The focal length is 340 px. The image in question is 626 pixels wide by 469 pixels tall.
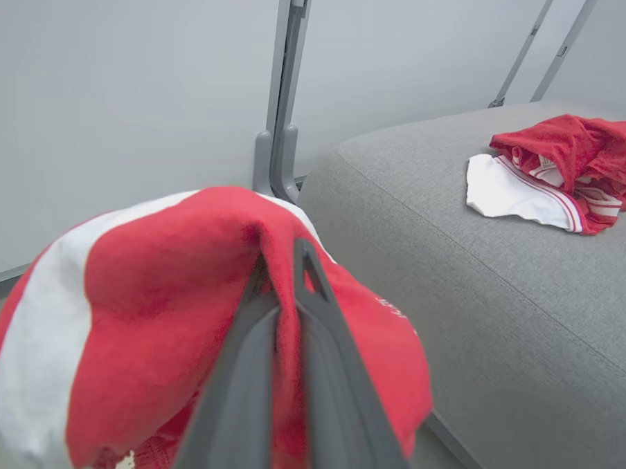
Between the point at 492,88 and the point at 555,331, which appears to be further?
the point at 492,88

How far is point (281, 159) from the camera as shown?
84.6 centimetres

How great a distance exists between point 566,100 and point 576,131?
33.29 inches

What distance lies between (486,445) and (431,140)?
440 mm

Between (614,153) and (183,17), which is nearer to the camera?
(614,153)

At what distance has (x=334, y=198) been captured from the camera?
1.728ft

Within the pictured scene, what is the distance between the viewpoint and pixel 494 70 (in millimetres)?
1207

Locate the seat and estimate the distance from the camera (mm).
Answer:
(510,292), 369 mm

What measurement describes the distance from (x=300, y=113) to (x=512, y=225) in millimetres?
548

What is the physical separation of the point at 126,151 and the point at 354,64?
1.814 ft

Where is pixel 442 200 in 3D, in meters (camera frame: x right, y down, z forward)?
(0.169, -0.045, 0.447)

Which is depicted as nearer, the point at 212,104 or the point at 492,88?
the point at 212,104

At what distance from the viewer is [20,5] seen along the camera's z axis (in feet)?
1.235

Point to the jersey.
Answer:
(143,306)

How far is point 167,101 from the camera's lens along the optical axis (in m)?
0.577

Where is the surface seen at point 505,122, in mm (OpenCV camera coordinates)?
(396, -232, 703)

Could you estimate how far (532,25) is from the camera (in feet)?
3.829

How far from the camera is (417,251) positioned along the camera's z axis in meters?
0.433

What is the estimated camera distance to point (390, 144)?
546mm
